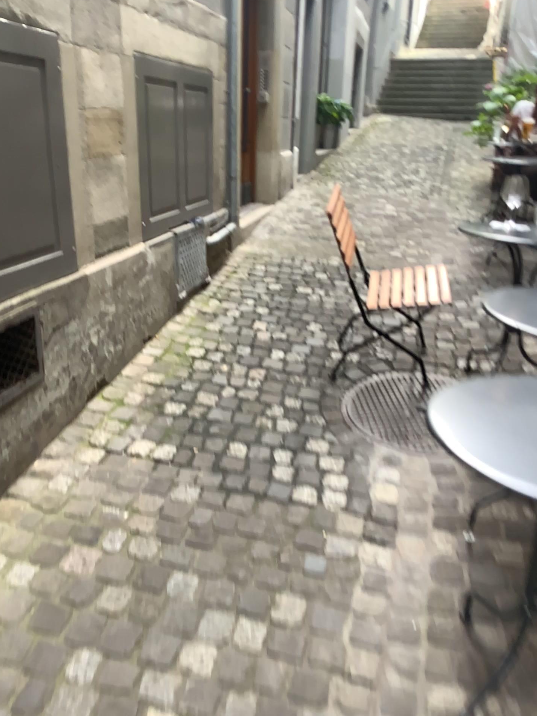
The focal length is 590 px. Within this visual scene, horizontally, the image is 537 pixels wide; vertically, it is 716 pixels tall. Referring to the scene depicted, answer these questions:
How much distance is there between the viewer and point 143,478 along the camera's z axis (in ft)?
7.27

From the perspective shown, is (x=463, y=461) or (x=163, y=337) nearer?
(x=463, y=461)

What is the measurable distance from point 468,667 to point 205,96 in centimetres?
328

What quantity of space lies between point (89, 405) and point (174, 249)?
1119 mm

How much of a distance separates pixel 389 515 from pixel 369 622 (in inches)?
18.6

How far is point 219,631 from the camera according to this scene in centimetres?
166

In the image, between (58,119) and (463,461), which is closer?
(463,461)

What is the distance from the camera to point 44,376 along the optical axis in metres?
2.22

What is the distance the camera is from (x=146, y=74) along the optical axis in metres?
2.77

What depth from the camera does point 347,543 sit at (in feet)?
6.48

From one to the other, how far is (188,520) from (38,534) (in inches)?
19.0

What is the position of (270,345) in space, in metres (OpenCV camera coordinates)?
(0.01, -0.07, 3.25)

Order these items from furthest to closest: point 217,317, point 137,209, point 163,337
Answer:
point 217,317, point 163,337, point 137,209

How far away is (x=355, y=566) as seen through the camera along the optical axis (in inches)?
74.6

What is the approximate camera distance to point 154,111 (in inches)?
114

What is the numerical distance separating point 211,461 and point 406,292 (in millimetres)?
1273

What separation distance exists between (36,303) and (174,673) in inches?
51.5

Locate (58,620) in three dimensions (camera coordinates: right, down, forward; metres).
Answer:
(-0.58, 0.73, 1.65)

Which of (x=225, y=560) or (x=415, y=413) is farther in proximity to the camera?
(x=415, y=413)

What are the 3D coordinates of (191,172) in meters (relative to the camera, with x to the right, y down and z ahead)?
(-0.46, -1.10, 3.51)

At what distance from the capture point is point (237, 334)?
3.34 metres

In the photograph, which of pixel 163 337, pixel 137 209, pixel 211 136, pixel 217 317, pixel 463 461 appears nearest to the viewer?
pixel 463 461

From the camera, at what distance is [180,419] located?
2.59m
